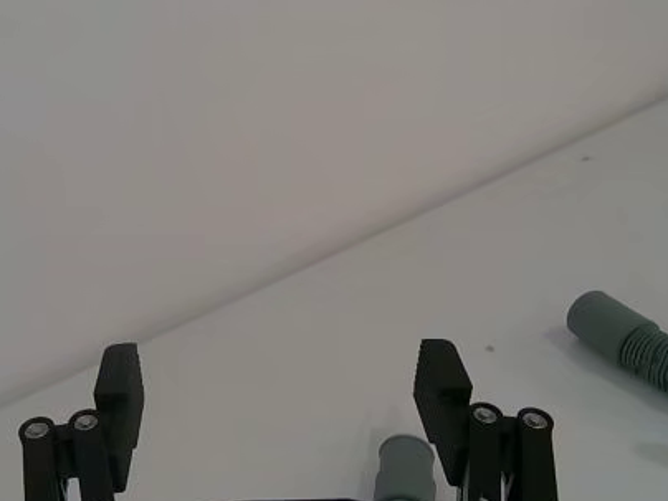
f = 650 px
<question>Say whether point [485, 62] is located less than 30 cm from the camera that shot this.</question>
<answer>no</answer>
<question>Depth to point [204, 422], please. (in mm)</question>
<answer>About 345 mm.</answer>
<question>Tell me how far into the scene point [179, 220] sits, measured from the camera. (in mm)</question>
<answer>About 409 mm.</answer>
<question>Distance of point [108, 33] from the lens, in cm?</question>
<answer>I'd say 33.4 cm.</answer>
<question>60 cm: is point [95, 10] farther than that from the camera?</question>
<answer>no</answer>
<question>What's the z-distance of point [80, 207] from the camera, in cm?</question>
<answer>Roughly 36.0 cm from the viewpoint.</answer>
